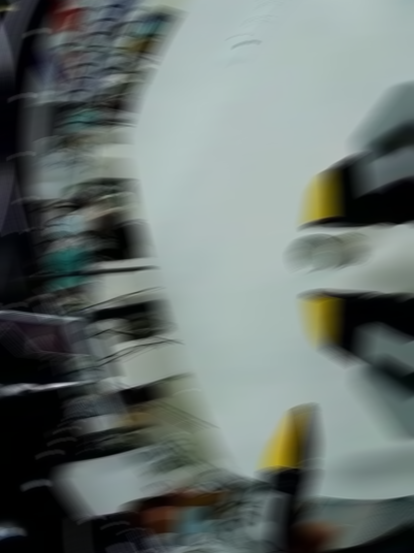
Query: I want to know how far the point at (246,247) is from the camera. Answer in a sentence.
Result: The point at (246,247) lies at roughly 22.9 cm from the camera.
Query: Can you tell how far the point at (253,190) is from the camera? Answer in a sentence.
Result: The point at (253,190) has a depth from the camera of 21.0 cm.
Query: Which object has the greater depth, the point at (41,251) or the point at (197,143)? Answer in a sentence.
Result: Of the point at (41,251) and the point at (197,143), the more remote from the camera is the point at (41,251).
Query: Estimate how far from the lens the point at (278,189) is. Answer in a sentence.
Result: From where the picture was taken, the point at (278,189) is about 18.4 cm away.
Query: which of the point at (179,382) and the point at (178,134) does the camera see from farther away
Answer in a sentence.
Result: Checking the point at (179,382) against the point at (178,134), the farther from the camera turns out to be the point at (179,382).
